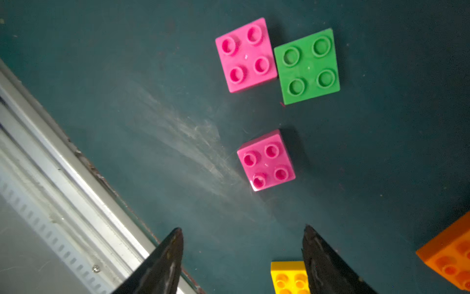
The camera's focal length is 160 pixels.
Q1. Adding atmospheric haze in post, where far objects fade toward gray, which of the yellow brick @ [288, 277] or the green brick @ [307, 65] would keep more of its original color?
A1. the green brick

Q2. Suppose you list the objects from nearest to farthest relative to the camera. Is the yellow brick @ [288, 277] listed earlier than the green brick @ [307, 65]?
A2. no

